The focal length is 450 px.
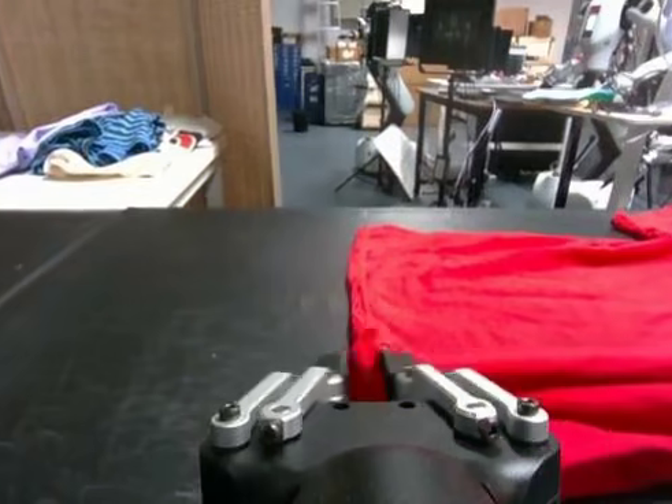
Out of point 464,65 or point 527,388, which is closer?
point 527,388

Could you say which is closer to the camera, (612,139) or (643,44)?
(643,44)

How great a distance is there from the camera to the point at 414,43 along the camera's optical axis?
9.124 ft

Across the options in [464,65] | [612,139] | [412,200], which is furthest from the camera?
[412,200]

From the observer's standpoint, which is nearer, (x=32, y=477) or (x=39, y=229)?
(x=32, y=477)

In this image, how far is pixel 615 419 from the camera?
0.740 feet

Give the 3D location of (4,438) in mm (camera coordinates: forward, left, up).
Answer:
(232, 169, -95)

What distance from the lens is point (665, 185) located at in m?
3.174

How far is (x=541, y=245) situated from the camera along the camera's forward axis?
0.431m

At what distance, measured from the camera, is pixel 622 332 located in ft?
1.036

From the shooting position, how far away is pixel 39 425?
0.791 feet

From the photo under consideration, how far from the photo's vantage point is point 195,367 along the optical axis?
28.7 cm

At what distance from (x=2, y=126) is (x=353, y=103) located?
5.303 metres

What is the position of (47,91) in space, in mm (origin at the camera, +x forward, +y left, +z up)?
(1170, 745, 415)

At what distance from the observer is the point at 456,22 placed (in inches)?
78.01

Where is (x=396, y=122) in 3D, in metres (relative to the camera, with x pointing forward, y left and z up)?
(3.905, -0.527, 1.125)

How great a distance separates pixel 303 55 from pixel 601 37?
16.824ft

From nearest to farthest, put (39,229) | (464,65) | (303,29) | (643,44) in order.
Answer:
(39,229)
(464,65)
(643,44)
(303,29)

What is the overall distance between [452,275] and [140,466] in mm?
275

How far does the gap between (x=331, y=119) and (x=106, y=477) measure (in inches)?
248.66

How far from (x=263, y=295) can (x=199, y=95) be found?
1.083 metres

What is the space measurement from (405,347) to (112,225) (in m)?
0.383

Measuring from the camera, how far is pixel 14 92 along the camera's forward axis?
115.0 cm
